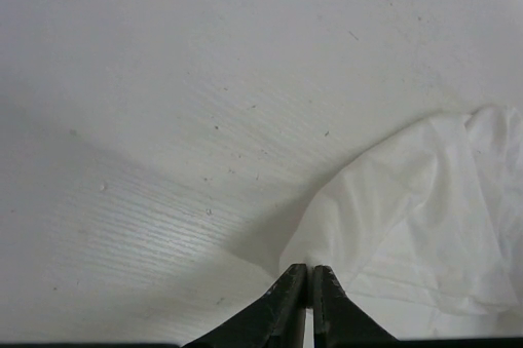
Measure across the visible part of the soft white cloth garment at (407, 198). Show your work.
True size ≈ 13.6 cm
Opposite edges: (392, 136), (433, 305)
Size in the image = √((433 − 392)² + (305 − 136)²) = 174 px
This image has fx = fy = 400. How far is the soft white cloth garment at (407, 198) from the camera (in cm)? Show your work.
Depth = focal length × true size / size in the image = 400 × 13.6 / 174 = 31.3 cm
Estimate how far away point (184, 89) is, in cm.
20.3
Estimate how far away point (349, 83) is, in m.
0.284
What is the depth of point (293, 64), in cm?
25.2
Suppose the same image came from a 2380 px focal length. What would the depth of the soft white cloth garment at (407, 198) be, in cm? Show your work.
Depth = focal length × true size / size in the image = 2380 × 13.6 / 174 = 186.0 cm
